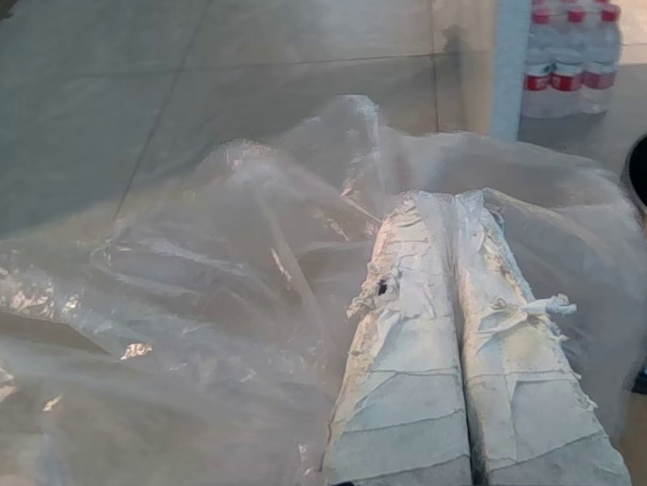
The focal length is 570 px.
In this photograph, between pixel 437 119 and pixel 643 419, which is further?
pixel 437 119

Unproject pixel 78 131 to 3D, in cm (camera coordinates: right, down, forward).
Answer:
(-53.2, -24.4, 132.0)

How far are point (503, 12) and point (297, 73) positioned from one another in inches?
31.37

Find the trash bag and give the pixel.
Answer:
[136, 309]

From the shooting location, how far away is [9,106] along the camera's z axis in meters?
1.426

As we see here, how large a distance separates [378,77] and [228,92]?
0.343 meters

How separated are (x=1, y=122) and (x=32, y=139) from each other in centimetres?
12.3

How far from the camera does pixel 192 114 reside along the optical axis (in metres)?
1.299

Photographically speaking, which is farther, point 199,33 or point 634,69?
point 199,33

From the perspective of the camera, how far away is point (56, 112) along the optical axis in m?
1.381

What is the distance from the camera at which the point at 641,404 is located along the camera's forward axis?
708 mm

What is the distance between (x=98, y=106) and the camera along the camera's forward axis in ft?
4.504

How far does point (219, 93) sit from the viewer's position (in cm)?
133.5

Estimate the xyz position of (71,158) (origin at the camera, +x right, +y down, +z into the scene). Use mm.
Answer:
(-522, -177, 1260)

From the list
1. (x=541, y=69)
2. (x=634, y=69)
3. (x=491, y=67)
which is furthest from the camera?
(x=634, y=69)

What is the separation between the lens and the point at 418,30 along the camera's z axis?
139.1 centimetres

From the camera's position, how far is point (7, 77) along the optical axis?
1.514 meters

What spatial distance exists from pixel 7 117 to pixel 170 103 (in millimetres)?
385
